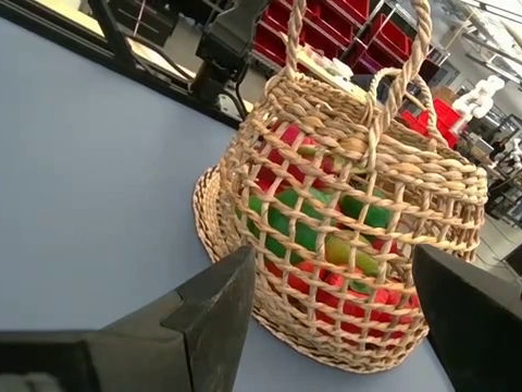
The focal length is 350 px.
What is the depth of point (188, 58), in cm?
315.4
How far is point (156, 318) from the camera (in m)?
0.061
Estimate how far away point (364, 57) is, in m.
4.270
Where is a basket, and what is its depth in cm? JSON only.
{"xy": [398, 199], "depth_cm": 27.5}
